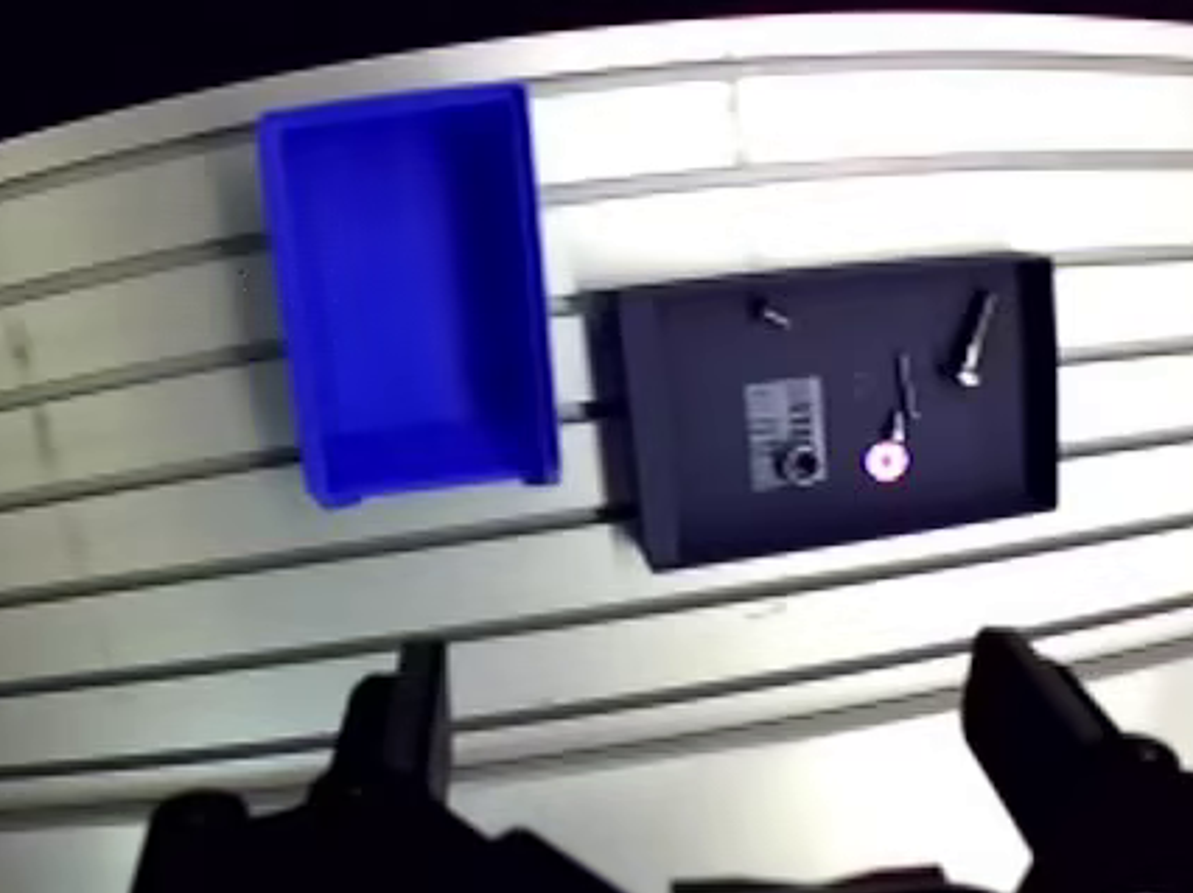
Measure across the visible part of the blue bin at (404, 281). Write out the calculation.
True size: about 10.3 cm
Edge pixels: (278, 311), (545, 280)
Size in the image = sqrt((545 - 278)^2 + (311 - 280)^2) = 269 px
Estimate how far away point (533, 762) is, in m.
0.544
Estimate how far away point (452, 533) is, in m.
0.512
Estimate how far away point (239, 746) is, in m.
0.538
